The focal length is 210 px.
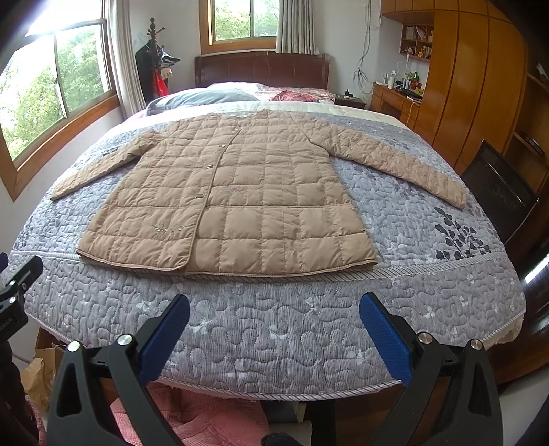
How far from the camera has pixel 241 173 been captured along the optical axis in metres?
0.384

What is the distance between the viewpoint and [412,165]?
1.440 ft

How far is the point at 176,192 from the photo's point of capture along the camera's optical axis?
0.351m

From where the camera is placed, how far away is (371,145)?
0.490m

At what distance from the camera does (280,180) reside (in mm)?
372

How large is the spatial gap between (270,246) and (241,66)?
2837 millimetres

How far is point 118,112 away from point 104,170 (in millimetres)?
1698

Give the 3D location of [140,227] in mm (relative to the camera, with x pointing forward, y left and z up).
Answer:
(294, 219, -4)

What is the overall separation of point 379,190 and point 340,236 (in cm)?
17.6

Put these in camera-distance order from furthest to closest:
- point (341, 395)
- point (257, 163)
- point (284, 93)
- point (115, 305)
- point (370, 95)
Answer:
point (370, 95), point (284, 93), point (257, 163), point (115, 305), point (341, 395)

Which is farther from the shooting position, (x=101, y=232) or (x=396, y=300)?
(x=101, y=232)

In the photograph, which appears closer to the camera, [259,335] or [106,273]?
[259,335]

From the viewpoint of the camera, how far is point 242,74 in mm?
2239

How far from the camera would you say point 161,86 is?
1753mm

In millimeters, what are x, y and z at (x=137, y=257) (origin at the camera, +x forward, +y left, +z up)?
(254, 197, -47)

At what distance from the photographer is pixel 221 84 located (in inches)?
84.19

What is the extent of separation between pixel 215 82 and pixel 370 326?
3.041m

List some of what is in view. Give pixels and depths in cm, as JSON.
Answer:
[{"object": "grey-blue quilted cover", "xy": [412, 223], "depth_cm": 32.8}, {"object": "dark wooden headboard", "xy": [260, 68], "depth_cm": 220.6}, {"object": "tan quilted coat", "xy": [233, 199], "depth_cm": 33.6}]
